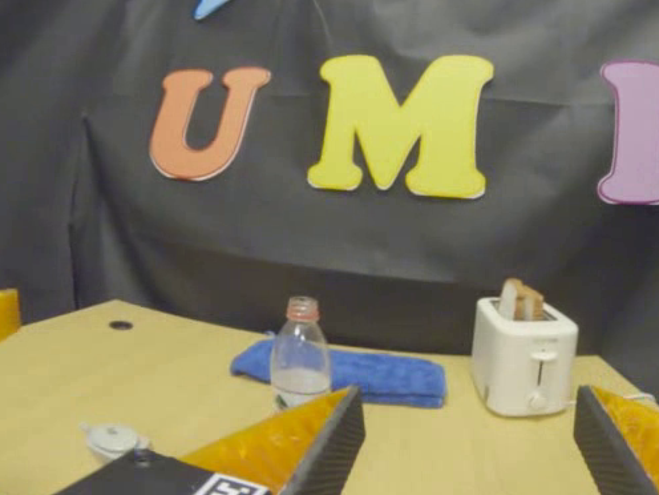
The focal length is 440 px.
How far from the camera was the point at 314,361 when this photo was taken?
1.341ft

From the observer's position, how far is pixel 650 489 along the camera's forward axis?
64 millimetres

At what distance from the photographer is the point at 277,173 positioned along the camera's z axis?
91.0cm

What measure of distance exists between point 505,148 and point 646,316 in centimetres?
46.8

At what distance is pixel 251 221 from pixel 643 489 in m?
0.913

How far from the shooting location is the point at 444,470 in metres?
0.438

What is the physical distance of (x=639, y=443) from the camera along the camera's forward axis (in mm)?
90

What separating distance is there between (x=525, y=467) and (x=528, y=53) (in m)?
0.800

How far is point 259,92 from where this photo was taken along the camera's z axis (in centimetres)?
93.4

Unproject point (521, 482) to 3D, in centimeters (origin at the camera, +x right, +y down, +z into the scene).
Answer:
(18.9, 32.0, 39.1)

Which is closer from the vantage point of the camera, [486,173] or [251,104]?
[486,173]

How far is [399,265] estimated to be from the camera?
32.17 inches

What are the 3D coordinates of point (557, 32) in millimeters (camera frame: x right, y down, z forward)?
(418, -483, 646)

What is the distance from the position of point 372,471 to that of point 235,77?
37.96 inches

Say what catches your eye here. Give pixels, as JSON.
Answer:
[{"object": "teapot", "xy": [113, 439]}, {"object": "water bottle", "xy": [299, 357]}]

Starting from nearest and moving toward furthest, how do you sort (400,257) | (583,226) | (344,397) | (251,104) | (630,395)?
1. (344,397)
2. (630,395)
3. (583,226)
4. (400,257)
5. (251,104)

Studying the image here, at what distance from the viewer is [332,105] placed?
850 millimetres

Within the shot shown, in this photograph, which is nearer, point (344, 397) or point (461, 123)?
point (344, 397)
